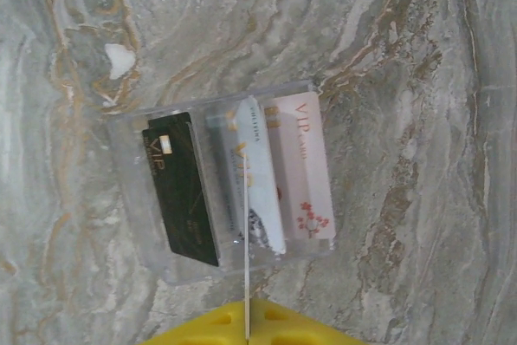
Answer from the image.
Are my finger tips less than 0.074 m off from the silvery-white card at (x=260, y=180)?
No.
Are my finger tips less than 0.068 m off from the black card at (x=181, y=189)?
No.
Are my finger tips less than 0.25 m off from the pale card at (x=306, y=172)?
Yes.
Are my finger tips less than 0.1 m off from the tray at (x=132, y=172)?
No.
